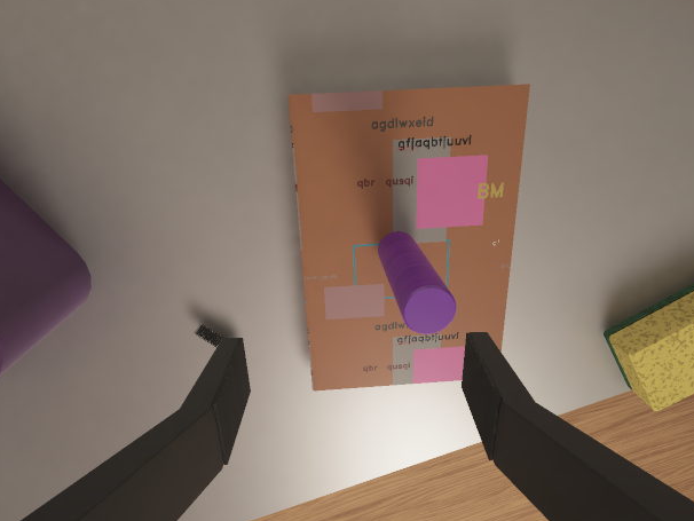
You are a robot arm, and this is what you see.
1. What's farther from the viewpoint: the cylinder seen at 416,284 or the book seen at 415,189?
the book
2. I want to know how far the bolt seen at 209,334 is from the camera. Measure in millimetres.
approx. 305 millimetres
3. Between the sponge seen at 665,347 and the spot at pixel 424,298, what's closest to the camera?
the spot at pixel 424,298
4. Now find how far the bolt seen at 209,334 is from the cylinder seen at 416,284. Measure in millimetres.
approx. 177 millimetres
5. Between the spot at pixel 250,314 and the spot at pixel 182,108, which is nearer the lens?
the spot at pixel 182,108
6. How far is the spot at pixel 494,166 from where the picture was taken in millimetres?
approx. 262 millimetres
7. Camera distance of the spot at pixel 245,197 in millimetres?
approx. 281 millimetres
8. what depth is the spot at pixel 209,165 at
Measure in millimetres.
approx. 272 millimetres
